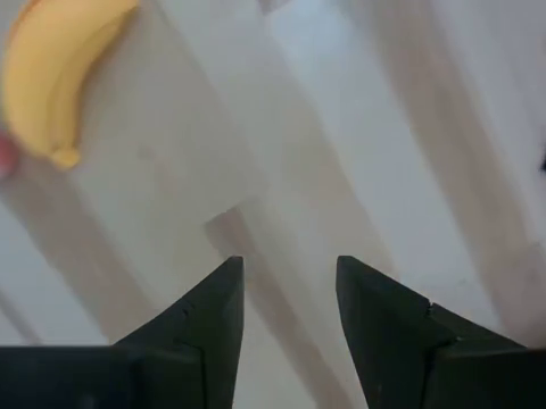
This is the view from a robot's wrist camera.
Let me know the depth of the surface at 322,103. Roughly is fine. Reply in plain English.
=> In this image, the depth of the surface at 322,103 is roughly 21 cm.
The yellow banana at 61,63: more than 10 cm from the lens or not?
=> Yes.
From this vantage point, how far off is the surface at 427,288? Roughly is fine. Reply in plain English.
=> Relative to the camera, the surface at 427,288 sits at a depth of 24 cm.
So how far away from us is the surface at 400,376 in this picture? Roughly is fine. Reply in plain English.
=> The distance between the lens and the surface at 400,376 is 7 cm.
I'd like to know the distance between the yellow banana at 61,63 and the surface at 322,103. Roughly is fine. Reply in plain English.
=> distance from the yellow banana at 61,63 to the surface at 322,103 is roughly 13 cm
